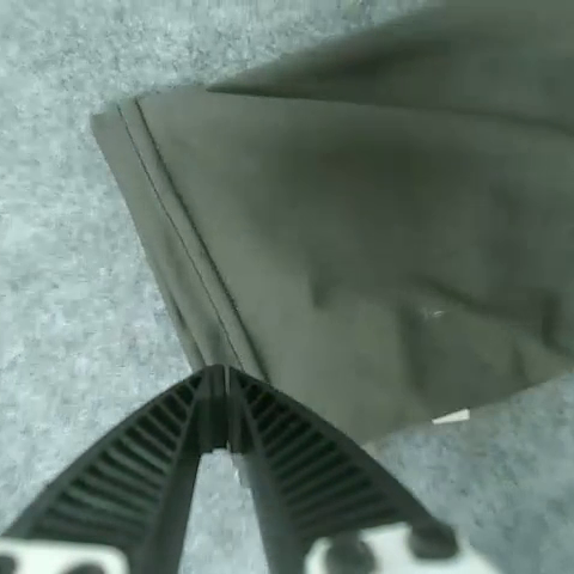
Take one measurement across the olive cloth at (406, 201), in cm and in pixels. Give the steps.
Actual span ≈ 14.7 cm
Opposite edges: (357, 35), (468, 406)
Span in the image = √((468 − 357)² + (406 − 35)²) = 387 px
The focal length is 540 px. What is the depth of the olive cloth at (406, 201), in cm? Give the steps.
Distance from the camera = focal length × actual span / span in the image = 540 × 14.7 / 387 = 20.5 cm
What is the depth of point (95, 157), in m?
0.22
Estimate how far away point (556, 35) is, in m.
0.20
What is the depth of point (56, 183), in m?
0.22
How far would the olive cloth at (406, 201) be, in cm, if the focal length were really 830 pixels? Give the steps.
Distance from the camera = focal length × actual span / span in the image = 830 × 14.7 / 387 = 31.5 cm
